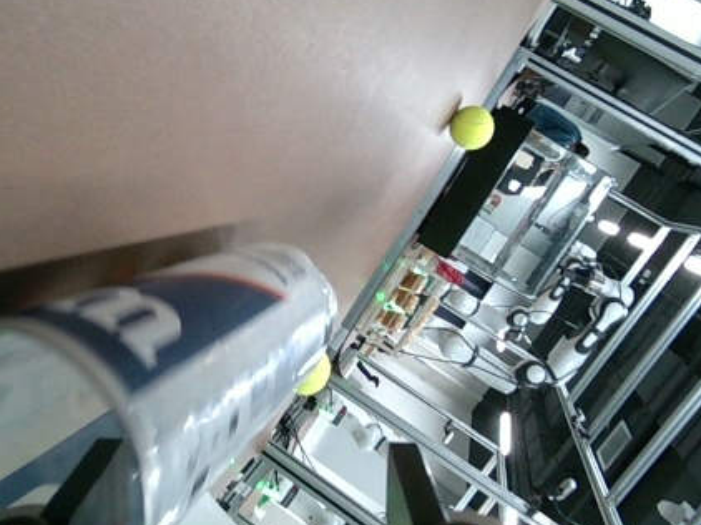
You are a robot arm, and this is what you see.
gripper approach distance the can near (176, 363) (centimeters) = 1
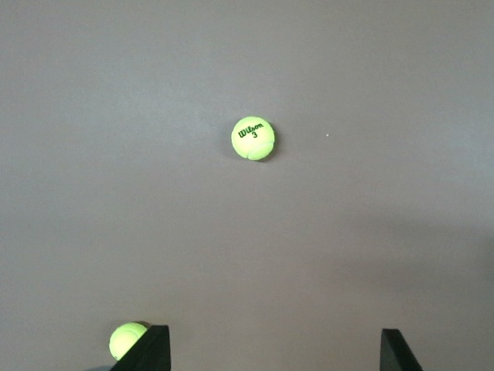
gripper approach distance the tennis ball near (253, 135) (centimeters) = 42
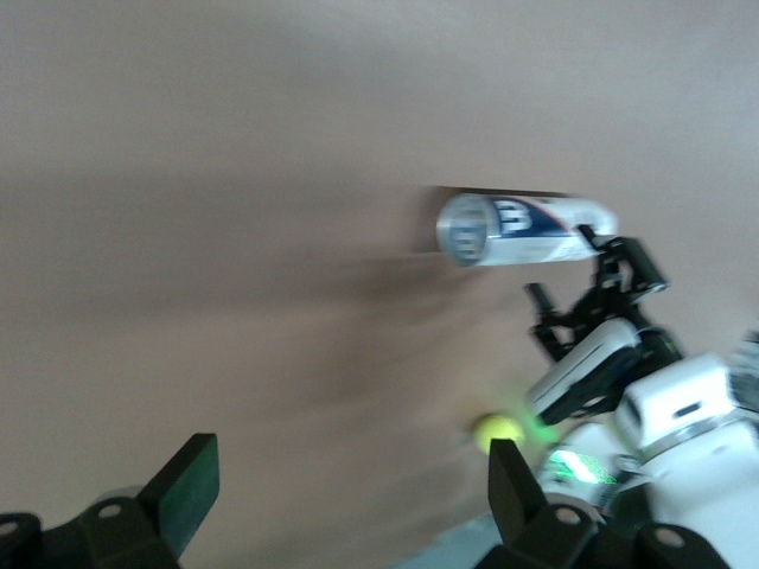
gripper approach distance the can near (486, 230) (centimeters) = 28
